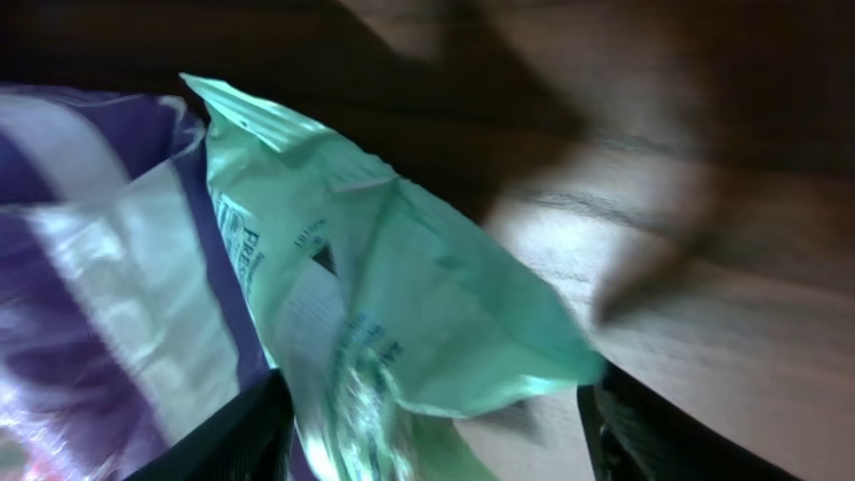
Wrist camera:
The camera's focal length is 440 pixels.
Camera distance of the teal packet?
3.2 inches
What planar move lines the claw up with the teal packet, no forward motion?
0.0 inches to the left, 0.8 inches up
